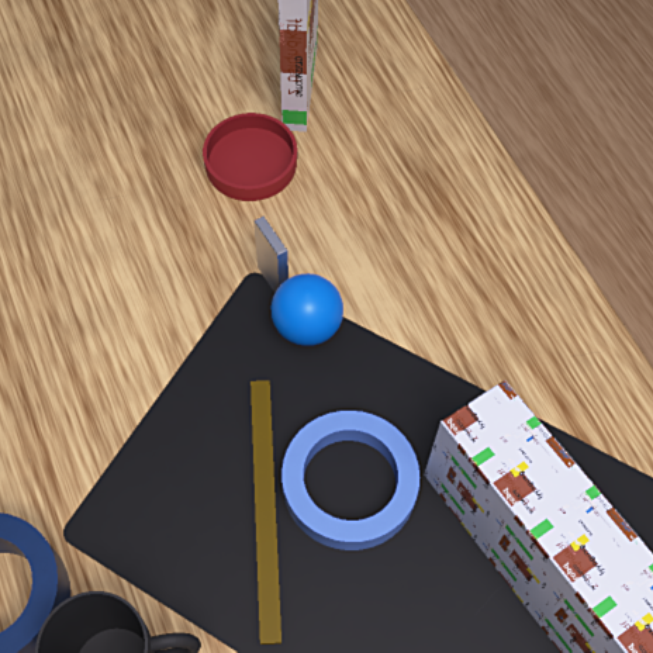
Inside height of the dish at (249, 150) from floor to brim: 1.8 cm
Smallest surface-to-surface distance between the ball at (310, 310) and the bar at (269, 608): 3.8 cm
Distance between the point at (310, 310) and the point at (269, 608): 24.0 cm
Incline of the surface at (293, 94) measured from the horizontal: 90 degrees
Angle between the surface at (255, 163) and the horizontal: 0 degrees
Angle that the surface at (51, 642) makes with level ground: 88 degrees
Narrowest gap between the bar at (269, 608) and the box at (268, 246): 8.2 cm
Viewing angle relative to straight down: 28 degrees
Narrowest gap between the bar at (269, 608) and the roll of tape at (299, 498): 0.7 cm
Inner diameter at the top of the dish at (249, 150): 8.3 cm
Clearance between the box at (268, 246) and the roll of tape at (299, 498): 12.7 cm
